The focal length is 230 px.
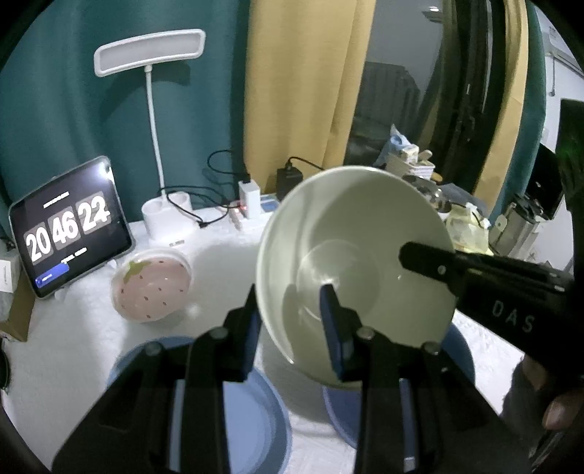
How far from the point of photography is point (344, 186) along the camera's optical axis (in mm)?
132

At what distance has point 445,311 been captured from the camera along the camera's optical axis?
0.102 metres

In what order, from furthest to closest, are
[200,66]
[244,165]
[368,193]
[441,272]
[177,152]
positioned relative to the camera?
[244,165], [177,152], [200,66], [368,193], [441,272]

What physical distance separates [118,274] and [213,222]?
0.217 m

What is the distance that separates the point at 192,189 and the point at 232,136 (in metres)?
0.130

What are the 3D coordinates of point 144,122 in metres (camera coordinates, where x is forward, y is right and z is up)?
(0.268, -0.235, 0.181)

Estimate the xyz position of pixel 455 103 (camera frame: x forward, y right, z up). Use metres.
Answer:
(0.716, 0.797, 0.636)

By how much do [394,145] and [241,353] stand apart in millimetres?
538

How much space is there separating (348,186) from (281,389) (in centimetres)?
22.0

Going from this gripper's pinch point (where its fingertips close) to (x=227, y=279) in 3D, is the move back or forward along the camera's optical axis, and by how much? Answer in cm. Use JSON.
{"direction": "forward", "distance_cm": 19.2}

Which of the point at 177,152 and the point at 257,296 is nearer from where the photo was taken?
the point at 257,296

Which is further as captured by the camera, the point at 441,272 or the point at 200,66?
the point at 200,66

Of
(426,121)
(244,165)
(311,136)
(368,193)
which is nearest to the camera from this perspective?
(368,193)

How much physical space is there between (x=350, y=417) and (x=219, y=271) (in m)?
0.275

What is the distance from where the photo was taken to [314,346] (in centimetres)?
11.8

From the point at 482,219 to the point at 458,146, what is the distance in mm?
739

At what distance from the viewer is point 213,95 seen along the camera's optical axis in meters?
0.322

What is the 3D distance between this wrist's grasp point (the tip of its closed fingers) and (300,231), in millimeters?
39

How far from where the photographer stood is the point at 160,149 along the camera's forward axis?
0.311 meters

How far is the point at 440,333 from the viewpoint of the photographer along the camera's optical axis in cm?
9.6

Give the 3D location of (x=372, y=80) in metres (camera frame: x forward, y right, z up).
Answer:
(0.729, 0.343, 0.648)

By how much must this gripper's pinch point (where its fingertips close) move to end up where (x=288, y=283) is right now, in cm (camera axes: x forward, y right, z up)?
(1.0, -0.1, 0.4)

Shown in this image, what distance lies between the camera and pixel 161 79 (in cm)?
23.7

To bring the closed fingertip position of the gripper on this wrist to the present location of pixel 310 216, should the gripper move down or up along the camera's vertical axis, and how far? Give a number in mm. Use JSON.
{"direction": "up", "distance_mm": 47}

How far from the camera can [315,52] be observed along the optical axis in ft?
0.903

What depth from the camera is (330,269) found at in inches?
6.27

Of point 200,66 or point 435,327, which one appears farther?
point 200,66
